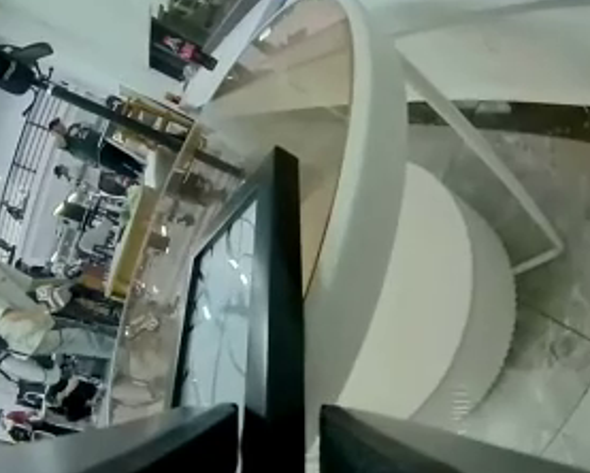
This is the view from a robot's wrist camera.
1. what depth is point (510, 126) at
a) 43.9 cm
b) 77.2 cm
a) 43.9 cm
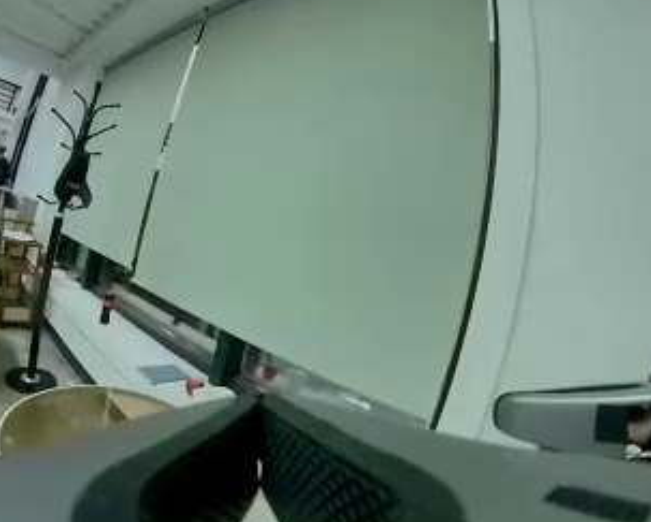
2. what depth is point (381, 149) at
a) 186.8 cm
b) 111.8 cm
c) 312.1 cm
b) 111.8 cm
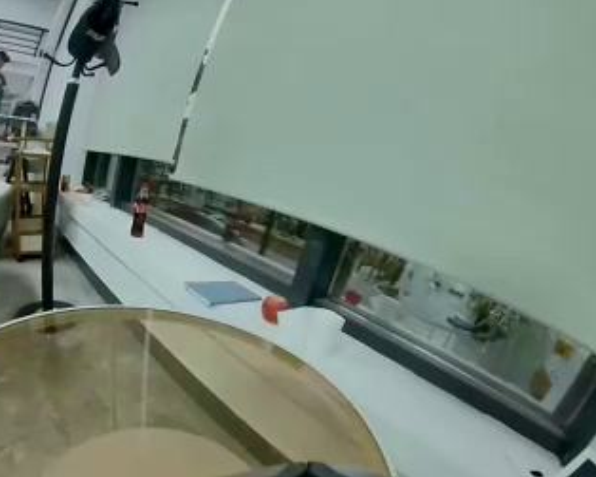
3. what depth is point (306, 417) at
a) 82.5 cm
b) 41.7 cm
b) 41.7 cm
